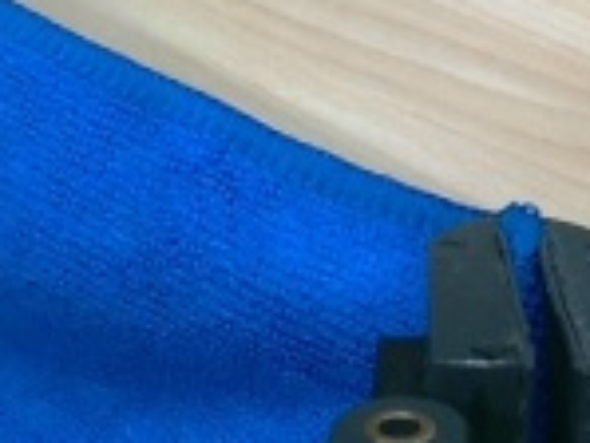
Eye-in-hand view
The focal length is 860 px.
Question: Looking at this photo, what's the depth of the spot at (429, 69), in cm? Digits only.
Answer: 26.9

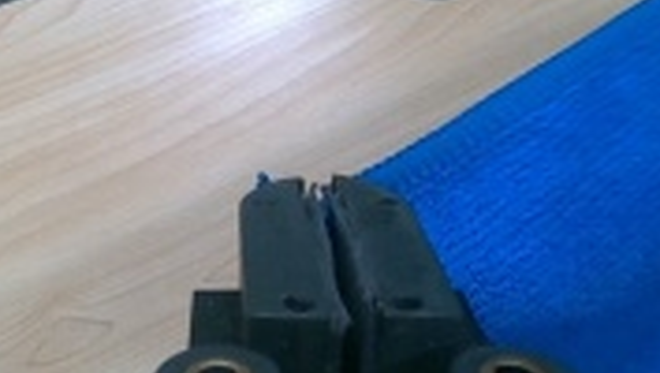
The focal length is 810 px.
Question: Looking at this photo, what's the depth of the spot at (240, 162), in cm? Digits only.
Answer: 33.5

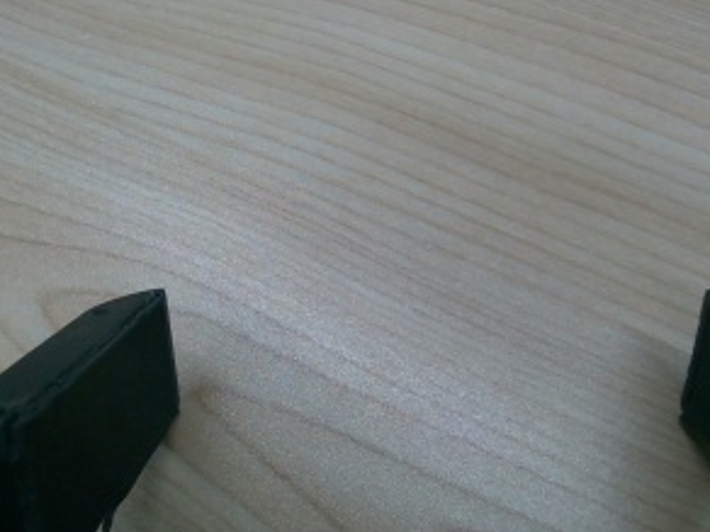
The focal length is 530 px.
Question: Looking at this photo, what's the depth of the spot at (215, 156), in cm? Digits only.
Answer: 12.5

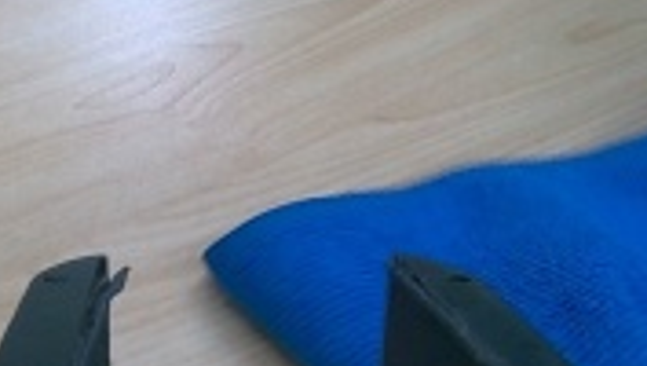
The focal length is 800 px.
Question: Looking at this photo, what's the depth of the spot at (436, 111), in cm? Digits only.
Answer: 26.5

